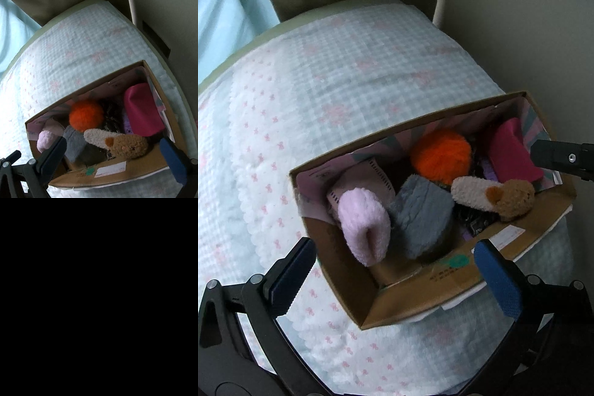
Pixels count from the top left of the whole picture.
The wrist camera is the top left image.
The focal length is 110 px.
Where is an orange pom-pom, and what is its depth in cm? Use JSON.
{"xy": [86, 115], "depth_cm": 20.3}
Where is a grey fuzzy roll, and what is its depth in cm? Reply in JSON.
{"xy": [75, 145], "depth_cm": 21.0}
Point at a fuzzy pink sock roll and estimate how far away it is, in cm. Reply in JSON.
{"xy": [46, 140], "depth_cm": 20.6}
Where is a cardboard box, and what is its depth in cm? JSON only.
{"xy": [130, 174], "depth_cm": 15.0}
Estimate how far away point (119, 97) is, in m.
0.252
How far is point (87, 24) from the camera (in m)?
0.328
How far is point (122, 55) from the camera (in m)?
0.273
